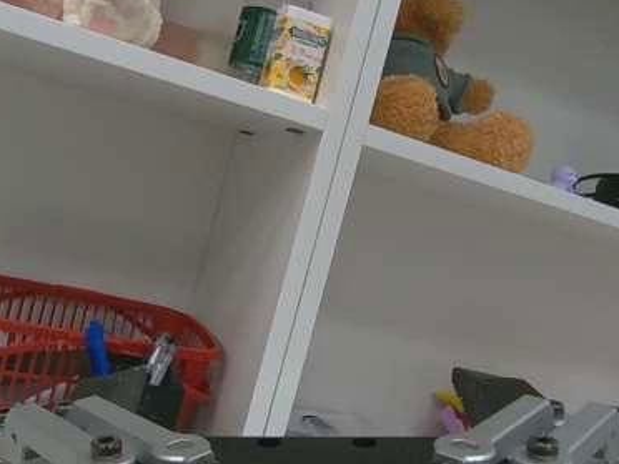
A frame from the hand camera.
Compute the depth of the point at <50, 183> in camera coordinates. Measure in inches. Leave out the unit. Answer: 26.5
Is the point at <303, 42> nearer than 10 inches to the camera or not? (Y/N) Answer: N
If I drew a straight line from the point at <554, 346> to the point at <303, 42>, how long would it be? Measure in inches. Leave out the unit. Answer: 26.0
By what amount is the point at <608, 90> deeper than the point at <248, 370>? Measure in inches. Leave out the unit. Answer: 16.1
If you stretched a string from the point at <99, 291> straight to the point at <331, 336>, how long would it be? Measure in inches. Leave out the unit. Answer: 11.7
